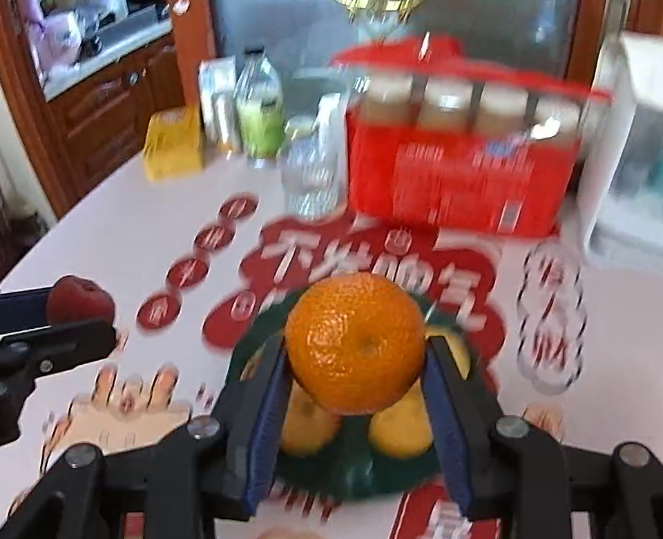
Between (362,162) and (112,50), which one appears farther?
(112,50)

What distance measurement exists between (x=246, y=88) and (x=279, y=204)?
19.3 centimetres

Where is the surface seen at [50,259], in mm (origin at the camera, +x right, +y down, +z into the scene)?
(-435, -7, 546)

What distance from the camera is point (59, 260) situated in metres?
0.543

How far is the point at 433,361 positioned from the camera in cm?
10.6

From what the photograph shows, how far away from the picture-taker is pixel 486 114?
424 millimetres

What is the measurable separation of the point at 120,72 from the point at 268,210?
125.6cm

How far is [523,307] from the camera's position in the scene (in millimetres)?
451

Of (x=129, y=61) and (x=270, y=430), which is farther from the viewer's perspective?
(x=129, y=61)

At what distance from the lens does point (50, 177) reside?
3.828 ft

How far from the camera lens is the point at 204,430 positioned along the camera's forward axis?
0.078 meters

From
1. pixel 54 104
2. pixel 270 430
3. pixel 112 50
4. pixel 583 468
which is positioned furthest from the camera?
pixel 112 50

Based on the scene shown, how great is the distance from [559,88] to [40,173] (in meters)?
1.460

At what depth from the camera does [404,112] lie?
1.461 feet

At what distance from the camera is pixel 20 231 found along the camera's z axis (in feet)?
4.268

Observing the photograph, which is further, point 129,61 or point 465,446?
point 129,61

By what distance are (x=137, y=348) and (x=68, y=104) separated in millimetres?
1212

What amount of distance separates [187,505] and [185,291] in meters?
0.464

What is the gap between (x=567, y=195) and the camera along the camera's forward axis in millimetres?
588

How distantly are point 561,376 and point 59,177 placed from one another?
1470 millimetres

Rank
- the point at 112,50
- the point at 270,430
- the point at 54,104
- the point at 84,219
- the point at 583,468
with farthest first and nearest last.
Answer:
the point at 112,50
the point at 54,104
the point at 84,219
the point at 270,430
the point at 583,468

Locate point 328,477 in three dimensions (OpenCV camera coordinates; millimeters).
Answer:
(-5, 176, 326)

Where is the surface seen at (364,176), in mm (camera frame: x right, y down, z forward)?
(41, -116, 518)
